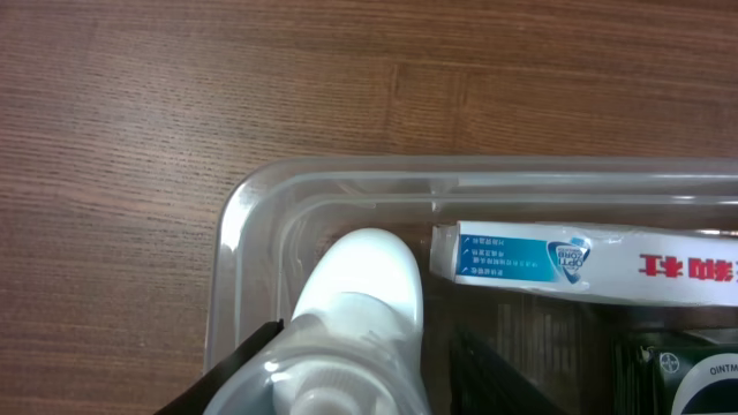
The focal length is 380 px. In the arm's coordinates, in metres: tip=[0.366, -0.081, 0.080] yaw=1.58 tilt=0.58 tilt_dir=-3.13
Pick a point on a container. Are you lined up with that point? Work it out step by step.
Container: pixel (306, 200)
Spot straight below the gripper: (367, 299)
Gap right in the image ≈ -0.032 m
Gap up in the image ≈ 0.048 m
Image right, in the arm's axes = (cos(yaw), sin(yaw)) = (cos(1.58), sin(1.58)) = (-0.009, 1.000)
Image up, in the arm's axes = (-sin(yaw), cos(yaw)) = (-1.000, -0.009)
Move = gap right · image right + gap up · image up = -0.032 · (-0.009, 1.000) + 0.048 · (-1.000, -0.009) = (-0.048, -0.032) m
Goal = tip + move = (0.366, -0.081) + (-0.048, -0.032) = (0.318, -0.113) m
Distance to move = √((-0.048)² + (-0.032)²) = 0.058 m
Lined up (within 0.02 m)? 0.058 ≥ 0.02, so no
